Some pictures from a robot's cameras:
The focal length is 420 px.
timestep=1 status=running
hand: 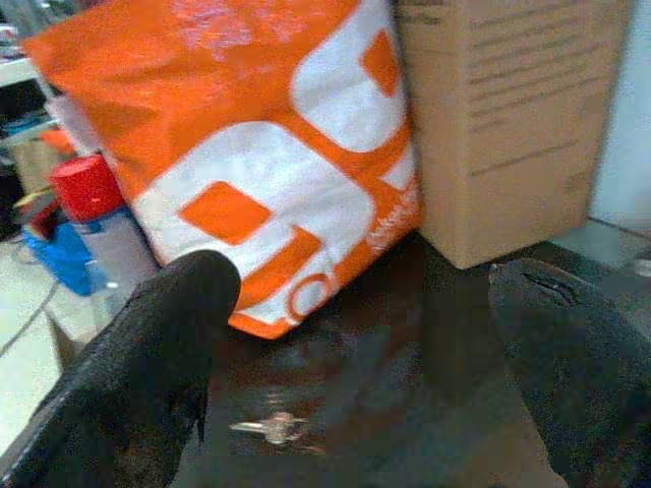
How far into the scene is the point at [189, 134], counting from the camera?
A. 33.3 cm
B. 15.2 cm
A
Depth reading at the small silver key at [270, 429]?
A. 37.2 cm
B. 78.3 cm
A
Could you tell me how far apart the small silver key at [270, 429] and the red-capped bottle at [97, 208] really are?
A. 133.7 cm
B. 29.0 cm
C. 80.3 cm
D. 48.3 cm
B
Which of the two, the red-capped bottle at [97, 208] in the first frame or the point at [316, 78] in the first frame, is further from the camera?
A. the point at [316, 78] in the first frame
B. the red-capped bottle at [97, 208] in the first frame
B
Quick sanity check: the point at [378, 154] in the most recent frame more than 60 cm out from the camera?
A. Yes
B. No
B
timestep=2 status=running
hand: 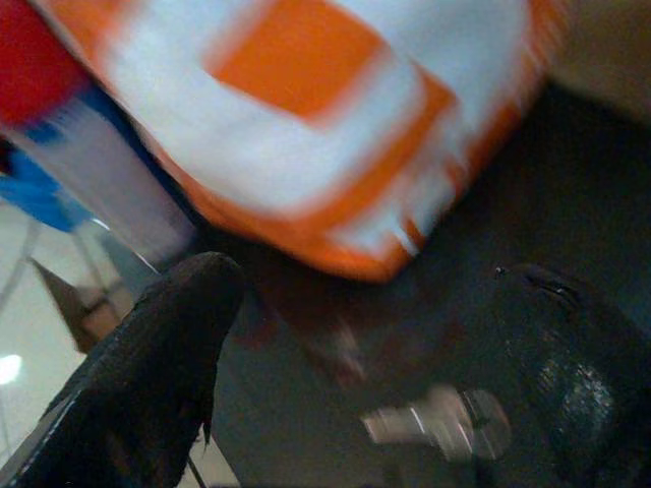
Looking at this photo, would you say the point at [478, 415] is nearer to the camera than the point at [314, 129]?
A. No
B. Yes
A
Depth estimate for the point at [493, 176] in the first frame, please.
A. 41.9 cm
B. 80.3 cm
A
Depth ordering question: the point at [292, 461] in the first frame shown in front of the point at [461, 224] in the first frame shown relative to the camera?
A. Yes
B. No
A
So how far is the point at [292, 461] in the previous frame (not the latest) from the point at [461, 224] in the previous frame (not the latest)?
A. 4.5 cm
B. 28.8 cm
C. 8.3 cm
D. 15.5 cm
B
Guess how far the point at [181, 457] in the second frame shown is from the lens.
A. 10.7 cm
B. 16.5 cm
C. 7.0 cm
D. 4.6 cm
C
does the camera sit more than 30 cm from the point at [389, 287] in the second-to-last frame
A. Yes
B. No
A
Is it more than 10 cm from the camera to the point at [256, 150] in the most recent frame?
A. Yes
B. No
A
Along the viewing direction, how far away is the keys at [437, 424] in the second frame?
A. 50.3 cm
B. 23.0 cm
B
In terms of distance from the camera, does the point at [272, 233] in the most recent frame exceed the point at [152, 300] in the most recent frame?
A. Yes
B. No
A
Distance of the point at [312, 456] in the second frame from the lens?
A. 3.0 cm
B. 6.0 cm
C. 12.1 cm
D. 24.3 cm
D
